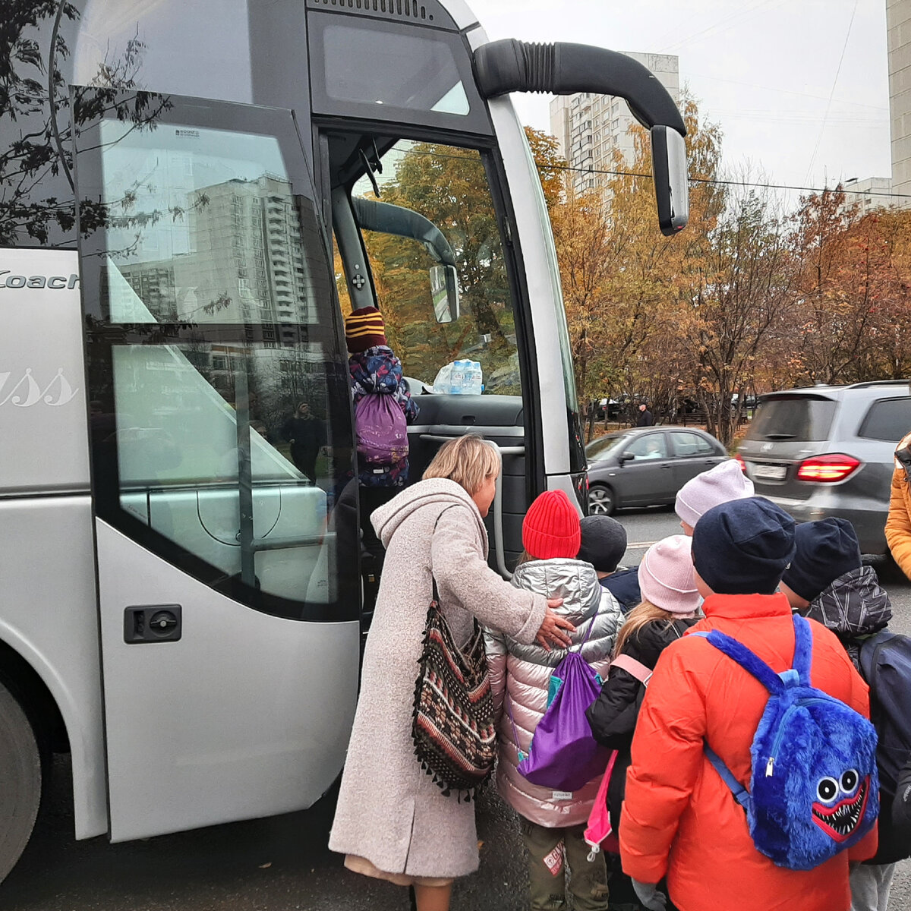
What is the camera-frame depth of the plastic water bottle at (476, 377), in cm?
415.2
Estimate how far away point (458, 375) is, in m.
4.223
